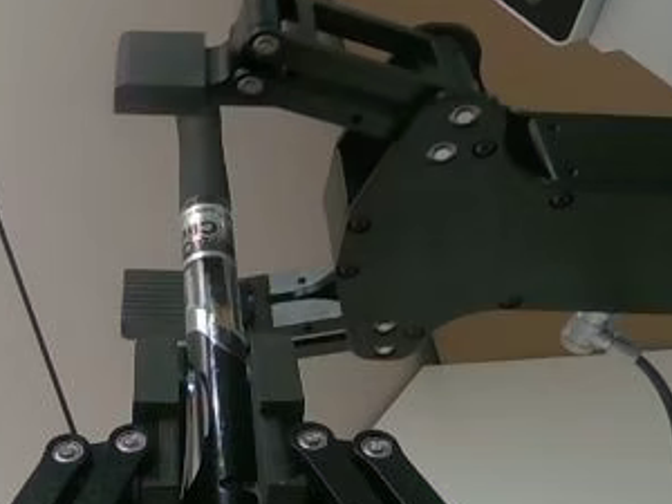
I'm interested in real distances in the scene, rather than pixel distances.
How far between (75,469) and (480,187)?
3.99 inches

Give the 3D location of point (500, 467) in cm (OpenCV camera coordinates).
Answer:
(11.4, 15.2, 67.0)

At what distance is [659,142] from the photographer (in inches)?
8.41

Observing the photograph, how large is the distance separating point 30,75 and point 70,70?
0.04m

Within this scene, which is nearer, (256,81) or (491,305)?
(256,81)

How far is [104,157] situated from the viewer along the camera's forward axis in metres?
0.55

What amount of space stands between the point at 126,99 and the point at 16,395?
1.154 feet

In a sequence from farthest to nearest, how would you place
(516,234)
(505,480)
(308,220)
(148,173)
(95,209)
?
(308,220) → (505,480) → (148,173) → (95,209) → (516,234)

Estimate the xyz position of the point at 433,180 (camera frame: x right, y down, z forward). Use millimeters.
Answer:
(20, -15, 189)

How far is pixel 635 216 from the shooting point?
8.10 inches

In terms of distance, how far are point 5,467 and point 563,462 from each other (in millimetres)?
382

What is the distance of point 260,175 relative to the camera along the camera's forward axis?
697mm

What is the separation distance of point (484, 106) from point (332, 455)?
73mm

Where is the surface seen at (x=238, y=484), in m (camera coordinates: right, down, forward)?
(-0.017, 0.039, 0.151)

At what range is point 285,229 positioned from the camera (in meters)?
0.72

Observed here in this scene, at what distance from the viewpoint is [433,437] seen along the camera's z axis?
0.73m

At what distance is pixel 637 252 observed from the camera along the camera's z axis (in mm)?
216

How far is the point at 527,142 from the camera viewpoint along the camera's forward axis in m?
0.20

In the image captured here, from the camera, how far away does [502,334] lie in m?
0.82

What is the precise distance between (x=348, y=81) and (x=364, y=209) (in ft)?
0.11

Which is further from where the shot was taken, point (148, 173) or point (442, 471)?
point (442, 471)

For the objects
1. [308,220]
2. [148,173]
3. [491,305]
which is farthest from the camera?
[308,220]

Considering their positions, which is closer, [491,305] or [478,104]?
[478,104]
